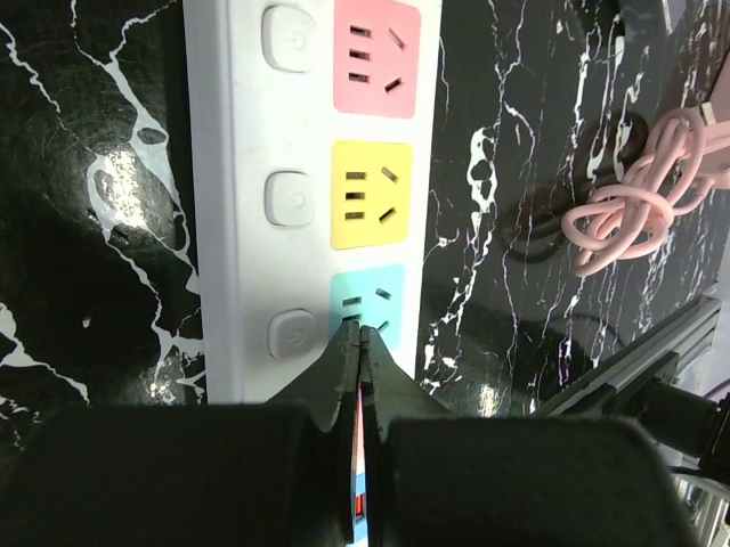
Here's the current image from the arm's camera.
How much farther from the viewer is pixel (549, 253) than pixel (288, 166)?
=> 7 inches
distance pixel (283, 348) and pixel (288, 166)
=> 2 inches
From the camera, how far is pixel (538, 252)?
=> 11 inches
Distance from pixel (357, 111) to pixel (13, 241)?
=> 4 inches
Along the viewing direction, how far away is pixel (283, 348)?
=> 5 inches
